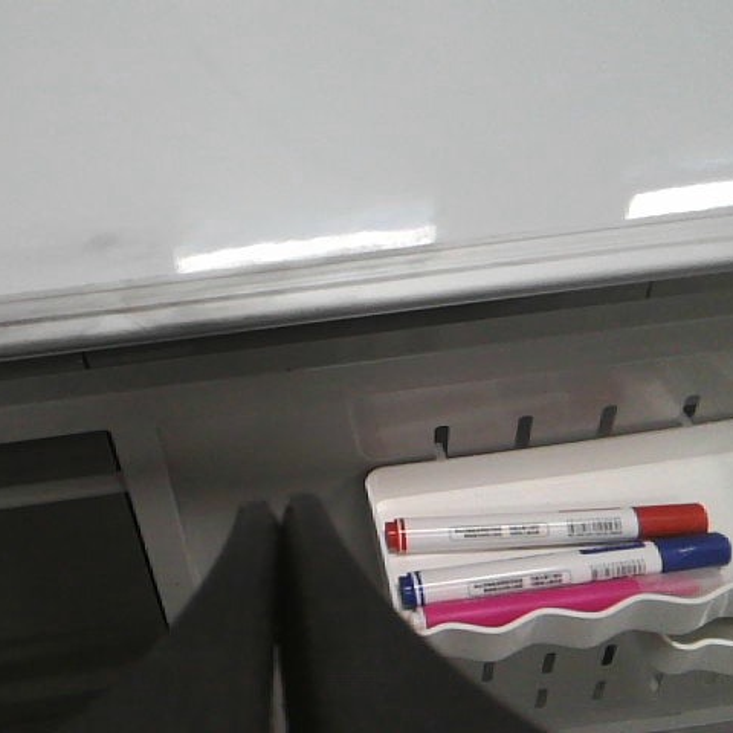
hand-frame displacement to the blue marker at (562, 568) (cm; count right and down and forward as positive): (+12.5, +13.6, +17.7)
the white tray at (521, 625) lateral side vs the fingertips: right
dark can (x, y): no dark can in this image
the red marker at (545, 529) side relative to gripper (left/right): right
